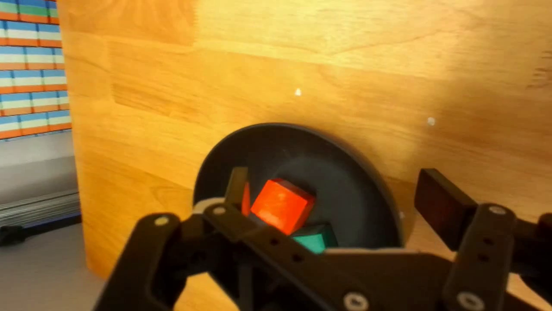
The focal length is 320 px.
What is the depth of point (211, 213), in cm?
11.1
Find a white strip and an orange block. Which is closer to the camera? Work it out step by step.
White strip: pixel (60, 120), depth ≈ 65.3 cm
Orange block: pixel (282, 205), depth ≈ 27.2 cm
Comparison: 27.2 < 65.3
Answer: orange block
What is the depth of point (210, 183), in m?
0.295
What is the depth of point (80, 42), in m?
0.419
